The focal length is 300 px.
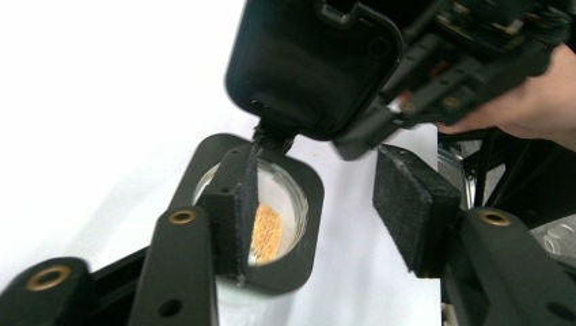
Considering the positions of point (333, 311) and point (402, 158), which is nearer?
point (402, 158)

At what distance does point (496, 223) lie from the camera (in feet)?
0.217

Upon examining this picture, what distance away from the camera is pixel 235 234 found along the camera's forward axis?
76mm

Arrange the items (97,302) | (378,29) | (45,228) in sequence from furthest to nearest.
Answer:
(45,228), (378,29), (97,302)

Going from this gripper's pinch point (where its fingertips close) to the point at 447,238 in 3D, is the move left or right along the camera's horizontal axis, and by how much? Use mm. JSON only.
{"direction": "right", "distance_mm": 31}

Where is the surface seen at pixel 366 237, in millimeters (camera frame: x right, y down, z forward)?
(69, 65, 255)

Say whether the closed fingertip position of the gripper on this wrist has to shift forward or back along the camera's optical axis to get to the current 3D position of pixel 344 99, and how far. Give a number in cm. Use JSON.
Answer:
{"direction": "forward", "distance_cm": 3.5}

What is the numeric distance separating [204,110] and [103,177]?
97mm

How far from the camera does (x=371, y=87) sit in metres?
0.140

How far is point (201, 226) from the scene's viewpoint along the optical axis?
69 mm

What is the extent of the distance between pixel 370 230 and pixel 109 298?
22.9cm

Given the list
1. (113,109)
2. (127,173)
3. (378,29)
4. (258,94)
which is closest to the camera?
(378,29)

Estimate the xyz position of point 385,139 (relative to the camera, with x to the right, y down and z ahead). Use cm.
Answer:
(6.0, -1.4, 17.9)

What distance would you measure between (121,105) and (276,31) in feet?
0.554

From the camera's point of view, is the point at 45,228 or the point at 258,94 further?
the point at 45,228

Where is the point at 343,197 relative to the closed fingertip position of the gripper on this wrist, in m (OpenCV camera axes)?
(0.041, 0.025, 0.154)

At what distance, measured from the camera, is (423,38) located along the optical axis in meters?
0.180

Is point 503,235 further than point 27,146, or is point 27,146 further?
point 27,146

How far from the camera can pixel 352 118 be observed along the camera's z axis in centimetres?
15.4

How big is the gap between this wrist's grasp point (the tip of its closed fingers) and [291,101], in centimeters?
5.7

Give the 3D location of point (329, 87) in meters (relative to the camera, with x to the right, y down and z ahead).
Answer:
(0.021, -0.037, 0.144)

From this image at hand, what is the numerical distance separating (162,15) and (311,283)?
0.296 m

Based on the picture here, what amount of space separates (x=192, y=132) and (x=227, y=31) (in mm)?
142

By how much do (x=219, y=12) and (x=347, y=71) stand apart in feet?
0.848

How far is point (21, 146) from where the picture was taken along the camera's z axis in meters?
0.199

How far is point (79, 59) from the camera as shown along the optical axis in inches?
9.67

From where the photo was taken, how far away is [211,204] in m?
0.075
